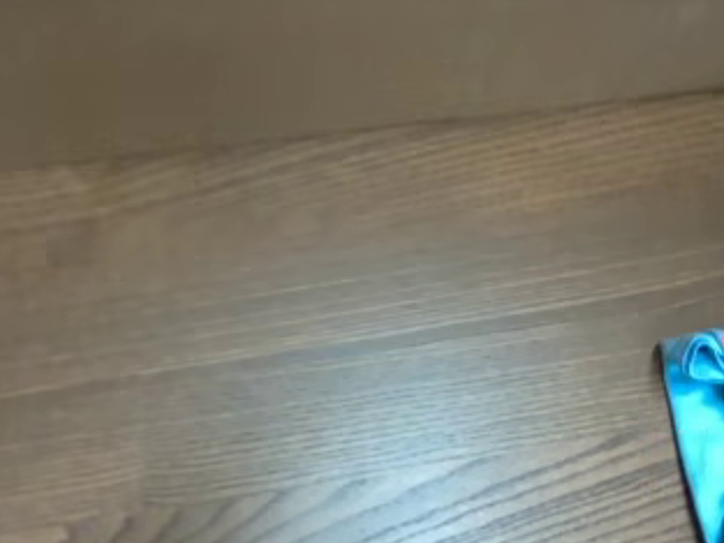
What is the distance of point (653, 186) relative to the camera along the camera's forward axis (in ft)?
1.913

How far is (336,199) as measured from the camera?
554 millimetres

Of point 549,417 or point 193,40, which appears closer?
point 193,40

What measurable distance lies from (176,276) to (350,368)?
0.136m

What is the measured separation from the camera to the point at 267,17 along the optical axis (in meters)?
0.431

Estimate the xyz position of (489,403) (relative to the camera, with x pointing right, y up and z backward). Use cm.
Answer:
(8.5, -8.9, -50.3)

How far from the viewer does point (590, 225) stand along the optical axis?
0.565 m

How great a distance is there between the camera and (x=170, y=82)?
472 mm

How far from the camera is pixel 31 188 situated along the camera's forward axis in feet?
1.754

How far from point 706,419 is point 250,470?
1.000 feet

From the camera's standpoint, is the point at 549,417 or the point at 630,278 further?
the point at 630,278

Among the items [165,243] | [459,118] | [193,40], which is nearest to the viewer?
[193,40]

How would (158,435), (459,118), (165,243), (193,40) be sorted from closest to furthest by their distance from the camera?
(193,40) → (158,435) → (165,243) → (459,118)

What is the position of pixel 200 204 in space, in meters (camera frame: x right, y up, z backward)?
(-0.116, 0.047, -0.542)

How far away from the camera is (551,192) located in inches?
22.55

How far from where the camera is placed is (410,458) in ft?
1.585

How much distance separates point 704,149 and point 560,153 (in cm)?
11.7

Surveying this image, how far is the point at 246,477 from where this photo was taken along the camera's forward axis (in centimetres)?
46.9

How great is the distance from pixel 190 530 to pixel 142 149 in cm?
26.9

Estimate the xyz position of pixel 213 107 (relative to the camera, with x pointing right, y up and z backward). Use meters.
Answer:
(-0.099, 0.108, -0.507)

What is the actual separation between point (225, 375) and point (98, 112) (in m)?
0.189

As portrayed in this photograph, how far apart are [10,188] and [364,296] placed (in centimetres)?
26.3

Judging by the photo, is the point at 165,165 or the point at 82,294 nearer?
the point at 82,294
